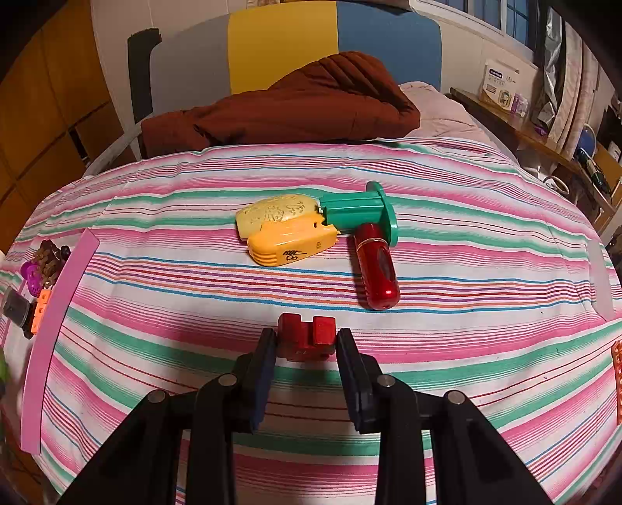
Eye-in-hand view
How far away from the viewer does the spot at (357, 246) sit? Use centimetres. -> The depth is 18.7 cm.
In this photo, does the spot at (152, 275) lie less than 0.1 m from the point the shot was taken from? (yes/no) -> no
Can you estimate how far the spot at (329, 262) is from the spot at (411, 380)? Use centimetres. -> Close to 11.3 cm.
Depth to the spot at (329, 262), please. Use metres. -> The spot at (329, 262) sits about 0.196 m away.
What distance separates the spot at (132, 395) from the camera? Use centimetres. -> About 12.8 cm.
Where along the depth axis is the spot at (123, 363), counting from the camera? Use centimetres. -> Roughly 14.3 cm.
